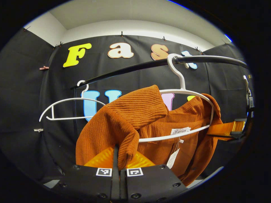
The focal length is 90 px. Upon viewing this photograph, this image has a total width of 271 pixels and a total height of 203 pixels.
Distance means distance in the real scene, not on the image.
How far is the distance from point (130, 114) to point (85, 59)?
832mm

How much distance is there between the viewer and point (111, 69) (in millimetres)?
695

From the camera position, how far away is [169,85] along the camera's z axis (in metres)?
0.715

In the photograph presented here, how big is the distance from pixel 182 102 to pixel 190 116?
1.904ft

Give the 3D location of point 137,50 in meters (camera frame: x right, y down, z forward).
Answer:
(0.041, -0.557, 0.743)

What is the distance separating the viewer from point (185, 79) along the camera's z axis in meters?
0.742

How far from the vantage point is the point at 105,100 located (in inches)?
25.85

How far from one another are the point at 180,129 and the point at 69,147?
0.918 meters

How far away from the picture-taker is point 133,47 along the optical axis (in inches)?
29.26

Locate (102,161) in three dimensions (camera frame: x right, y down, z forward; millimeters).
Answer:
(-34, 79, 77)

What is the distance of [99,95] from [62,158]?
0.894m

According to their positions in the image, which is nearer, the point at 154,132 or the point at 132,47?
the point at 154,132

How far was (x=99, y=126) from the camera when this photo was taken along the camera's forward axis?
0.115 metres

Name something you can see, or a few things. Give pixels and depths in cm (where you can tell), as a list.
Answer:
- black rail (136, 68): 21.5 cm
- orange ribbed sweater (136, 115): 11.4 cm
- empty white hanger (65, 108)
- paper tag (173, 157): 18.5 cm

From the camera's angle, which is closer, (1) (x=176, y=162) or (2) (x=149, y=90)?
(2) (x=149, y=90)

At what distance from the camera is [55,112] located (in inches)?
22.34

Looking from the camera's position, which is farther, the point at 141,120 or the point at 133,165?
the point at 141,120

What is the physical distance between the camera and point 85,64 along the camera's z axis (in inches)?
25.64
